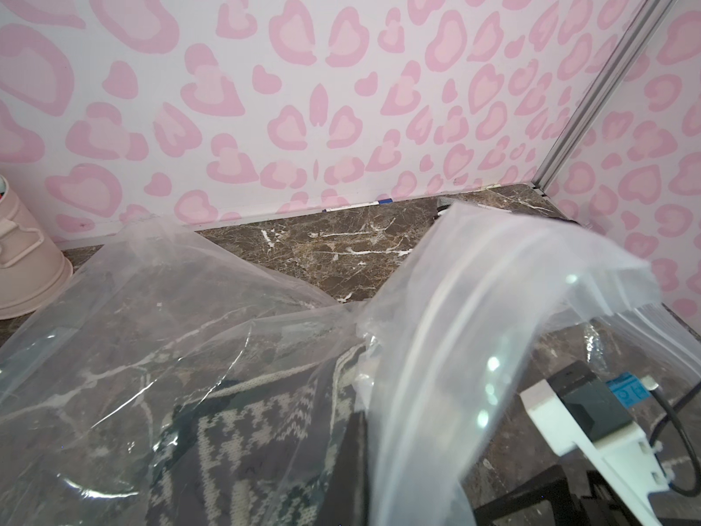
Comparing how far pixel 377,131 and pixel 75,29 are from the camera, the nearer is pixel 75,29.
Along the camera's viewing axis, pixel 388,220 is 53.7 cm out.
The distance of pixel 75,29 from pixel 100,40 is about 1.9 cm.
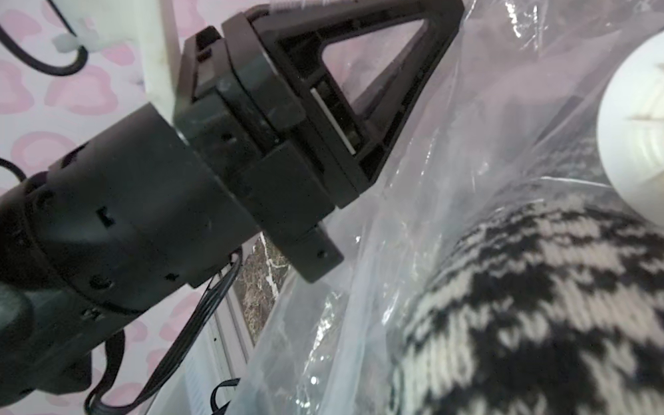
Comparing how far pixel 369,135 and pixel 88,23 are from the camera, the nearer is pixel 88,23.
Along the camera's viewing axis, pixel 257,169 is 13.4 cm out.
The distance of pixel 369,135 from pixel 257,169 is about 4.7 cm.
